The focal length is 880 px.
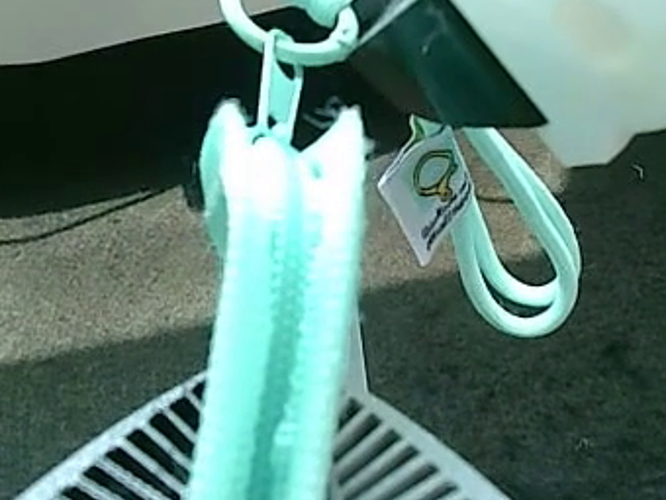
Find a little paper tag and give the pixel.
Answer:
(429, 193)

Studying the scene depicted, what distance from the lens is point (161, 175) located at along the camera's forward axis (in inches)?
18.54

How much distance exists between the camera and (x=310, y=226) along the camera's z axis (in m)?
0.11

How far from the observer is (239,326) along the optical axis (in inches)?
4.18

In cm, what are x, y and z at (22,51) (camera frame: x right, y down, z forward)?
(-13.8, -8.8, 39.4)

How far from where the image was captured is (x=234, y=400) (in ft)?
0.34

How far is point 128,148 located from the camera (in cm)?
47.2

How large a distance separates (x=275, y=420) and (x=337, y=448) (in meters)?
0.01

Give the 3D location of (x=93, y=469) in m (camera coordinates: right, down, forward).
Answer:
(-0.029, 0.027, 0.109)

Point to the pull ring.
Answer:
(232, 8)

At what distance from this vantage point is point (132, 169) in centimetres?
47.1

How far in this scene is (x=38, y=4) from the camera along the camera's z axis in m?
0.38

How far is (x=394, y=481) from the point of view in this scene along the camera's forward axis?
108mm

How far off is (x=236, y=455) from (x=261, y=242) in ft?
0.08
